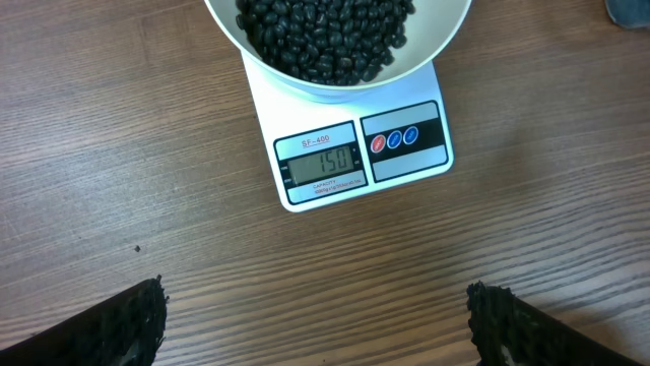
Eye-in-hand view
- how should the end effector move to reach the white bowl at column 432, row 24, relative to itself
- right: 0.071 meters, then up: 0.071 meters, then forward: 0.175 meters
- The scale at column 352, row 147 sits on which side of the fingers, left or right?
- right
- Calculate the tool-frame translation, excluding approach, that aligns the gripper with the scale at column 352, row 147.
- right: 0.022 meters, then down: 0.021 meters
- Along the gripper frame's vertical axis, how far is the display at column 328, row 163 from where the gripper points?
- down: 0.032 meters
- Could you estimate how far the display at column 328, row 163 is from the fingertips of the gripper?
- approximately 0.183 meters
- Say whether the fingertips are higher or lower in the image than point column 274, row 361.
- higher
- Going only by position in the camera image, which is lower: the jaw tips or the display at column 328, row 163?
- the jaw tips
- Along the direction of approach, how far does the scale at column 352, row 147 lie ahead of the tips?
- approximately 0.187 meters
